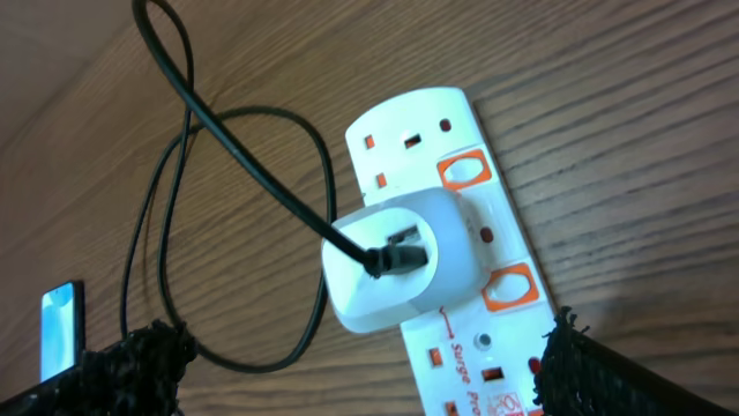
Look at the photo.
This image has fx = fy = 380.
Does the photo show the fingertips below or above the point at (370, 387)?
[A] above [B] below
A
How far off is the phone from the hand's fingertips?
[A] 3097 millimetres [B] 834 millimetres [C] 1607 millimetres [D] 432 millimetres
D
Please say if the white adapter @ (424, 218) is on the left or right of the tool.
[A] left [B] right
B
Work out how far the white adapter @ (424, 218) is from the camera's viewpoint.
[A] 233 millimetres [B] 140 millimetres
B
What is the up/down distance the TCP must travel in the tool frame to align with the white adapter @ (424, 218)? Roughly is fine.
up by 8 millimetres
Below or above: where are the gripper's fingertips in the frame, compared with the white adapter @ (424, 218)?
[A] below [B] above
A
